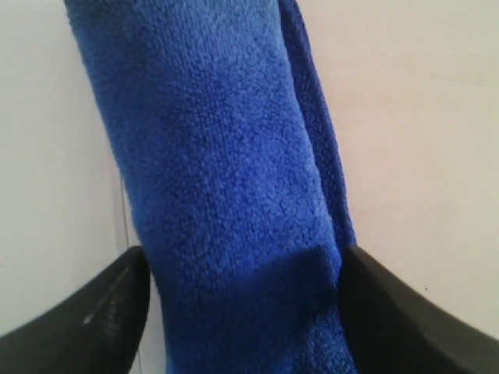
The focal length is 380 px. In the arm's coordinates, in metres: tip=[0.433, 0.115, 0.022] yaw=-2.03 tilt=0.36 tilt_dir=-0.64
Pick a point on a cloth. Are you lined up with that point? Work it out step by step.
Cloth: at (227, 156)
Spot straight below the gripper: (246, 273)
Offset right in the picture ≈ -0.007 m
Offset up in the picture ≈ 0.036 m
Picture right, in the arm's axes = (cos(yaw), sin(yaw)) = (cos(-2.03), sin(-2.03)) = (-0.443, -0.896)
Picture up, in the arm's axes = (-sin(yaw), cos(yaw)) = (0.896, -0.443)
Move = offset right × picture right + offset up × picture up = -0.007 × (-0.443, -0.896) + 0.036 × (0.896, -0.443) = (0.035, -0.010) m
Goal = tip + move = (0.433, 0.115) + (0.035, -0.010) = (0.468, 0.105) m
Length of the move = √(0.035² + (-0.010)²) = 0.036 m
Lined up (within 0.02 m)? 0.036 ≥ 0.02, so no
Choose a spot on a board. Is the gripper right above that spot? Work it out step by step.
Board: at (47, 156)
Spot straight below the gripper: (246, 273)
Offset right in the picture ≈ -0.071 m
Offset up in the picture ≈ 0.036 m
Picture right, in the arm's axes = (cos(yaw), sin(yaw)) = (cos(-2.03), sin(-2.03)) = (-0.443, -0.896)
Picture up, in the arm's axes = (-sin(yaw), cos(yaw)) = (0.896, -0.443)
Move = offset right × picture right + offset up × picture up = -0.071 × (-0.443, -0.896) + 0.036 × (0.896, -0.443) = (0.064, 0.048) m
Goal = tip + move = (0.433, 0.115) + (0.064, 0.048) = (0.497, 0.163) m
Length of the move = √(0.064² + 0.048²) = 0.080 m
Lined up (within 0.02 m)? 0.080 ≥ 0.02, so no
